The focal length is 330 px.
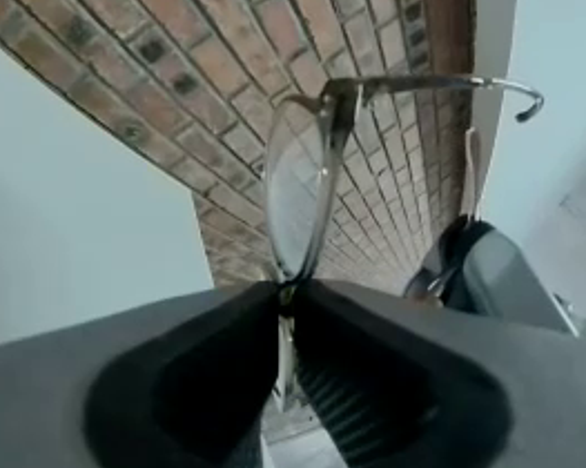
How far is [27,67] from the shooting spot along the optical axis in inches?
13.32

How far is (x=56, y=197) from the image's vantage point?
0.355 meters

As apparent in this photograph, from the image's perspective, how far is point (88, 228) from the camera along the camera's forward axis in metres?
0.390

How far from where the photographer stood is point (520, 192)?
1416mm

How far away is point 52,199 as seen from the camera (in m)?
0.347

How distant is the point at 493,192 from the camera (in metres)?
1.170

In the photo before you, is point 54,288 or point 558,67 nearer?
point 54,288

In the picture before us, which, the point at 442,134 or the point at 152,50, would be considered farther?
the point at 442,134

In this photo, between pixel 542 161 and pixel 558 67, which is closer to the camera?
pixel 558 67

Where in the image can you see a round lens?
(295, 188)

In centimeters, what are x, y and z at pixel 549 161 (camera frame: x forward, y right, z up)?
(125.6, 112.6, 24.7)

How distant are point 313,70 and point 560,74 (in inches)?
25.85

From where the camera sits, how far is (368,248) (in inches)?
59.17

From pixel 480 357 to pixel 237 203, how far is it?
771 mm

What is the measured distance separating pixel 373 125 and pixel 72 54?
0.644m

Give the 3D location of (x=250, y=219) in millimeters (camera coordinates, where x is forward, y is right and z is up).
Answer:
(896, -111, 36)

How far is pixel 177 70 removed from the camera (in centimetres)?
43.7

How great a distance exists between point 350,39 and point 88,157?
1.542 feet
